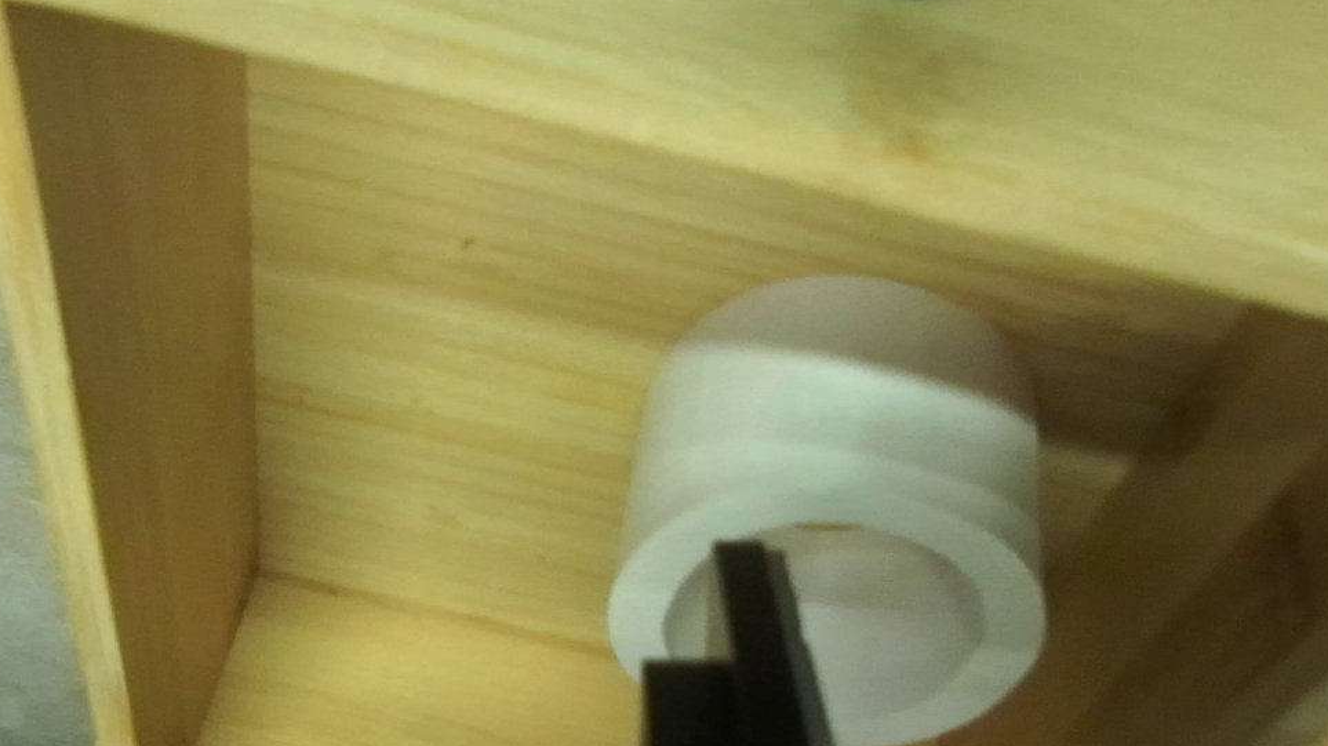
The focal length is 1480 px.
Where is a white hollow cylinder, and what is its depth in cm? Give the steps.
Position in the image: (836, 435)
Edge pixels: (634, 473), (1038, 546)
Apparent size = sqrt((1038 - 634)^2 + (546 - 473)^2) = 411 px
Real size: about 5.8 cm
Depth = focal length * real size / apparent size = 1480 * 5.8 / 411 = 20.9 cm
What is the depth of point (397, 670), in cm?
28.7
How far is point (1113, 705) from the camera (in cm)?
21.6
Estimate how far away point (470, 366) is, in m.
0.240
